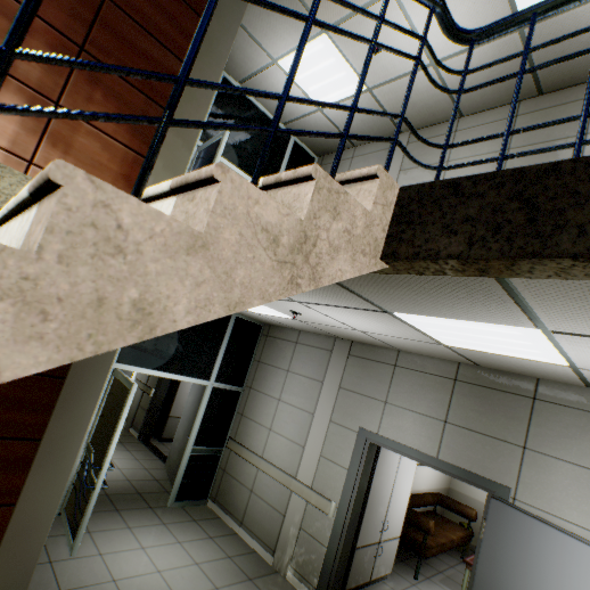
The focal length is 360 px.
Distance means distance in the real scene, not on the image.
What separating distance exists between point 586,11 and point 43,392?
600 centimetres

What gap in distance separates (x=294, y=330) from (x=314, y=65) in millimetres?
3962

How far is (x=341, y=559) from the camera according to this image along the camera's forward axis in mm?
4292

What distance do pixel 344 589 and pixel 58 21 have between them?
21.5 feet

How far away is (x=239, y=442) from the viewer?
624cm

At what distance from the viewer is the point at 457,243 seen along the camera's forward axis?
113 centimetres

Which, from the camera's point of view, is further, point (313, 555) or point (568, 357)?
point (313, 555)

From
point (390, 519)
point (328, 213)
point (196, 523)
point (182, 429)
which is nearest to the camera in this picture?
point (328, 213)

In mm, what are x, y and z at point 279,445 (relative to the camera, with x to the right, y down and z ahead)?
(-218, 2351, 5570)

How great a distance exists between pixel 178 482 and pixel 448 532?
16.3 feet

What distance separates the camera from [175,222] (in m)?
0.84

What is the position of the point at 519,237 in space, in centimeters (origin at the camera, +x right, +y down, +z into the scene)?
(64, -16, 100)

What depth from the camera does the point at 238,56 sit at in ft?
18.5

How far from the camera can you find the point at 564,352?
2.21 m

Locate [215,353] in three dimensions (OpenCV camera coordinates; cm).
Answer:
(-131, 101, 624)

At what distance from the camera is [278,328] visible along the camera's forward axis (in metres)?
6.54

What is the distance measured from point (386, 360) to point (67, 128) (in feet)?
13.4

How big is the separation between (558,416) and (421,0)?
138 inches

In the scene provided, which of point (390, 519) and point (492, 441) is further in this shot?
point (390, 519)

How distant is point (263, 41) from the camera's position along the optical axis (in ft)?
17.1

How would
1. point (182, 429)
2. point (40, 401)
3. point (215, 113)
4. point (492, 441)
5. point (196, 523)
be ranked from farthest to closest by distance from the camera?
point (182, 429)
point (215, 113)
point (196, 523)
point (492, 441)
point (40, 401)

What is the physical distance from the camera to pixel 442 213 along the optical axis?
1.21m

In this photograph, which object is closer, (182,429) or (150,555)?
(150,555)
